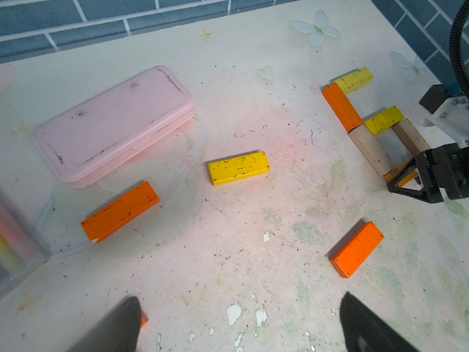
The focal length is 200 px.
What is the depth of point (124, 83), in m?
0.295
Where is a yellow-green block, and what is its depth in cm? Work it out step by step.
Location: (239, 168)
Endpoints: (210, 175), (268, 160)
Apparent size = √((268 − 210)² + (175 − 160)²) = 60 px
True size ≈ 8.8 cm
Depth = focal length × true size ÷ apparent size = 200 × 8.8 ÷ 60 = 29.3 cm
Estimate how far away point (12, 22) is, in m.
0.301
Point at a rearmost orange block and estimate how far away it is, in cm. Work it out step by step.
Location: (334, 95)
Endpoints: (328, 86), (355, 127)
Apparent size = √((355 − 328)² + (127 − 86)²) = 49 px
True size ≈ 8.6 cm
Depth = focal length × true size ÷ apparent size = 200 × 8.6 ÷ 49 = 35.1 cm
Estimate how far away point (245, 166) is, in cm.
29.9
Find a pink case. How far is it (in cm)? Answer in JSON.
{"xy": [95, 136], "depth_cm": 26.1}
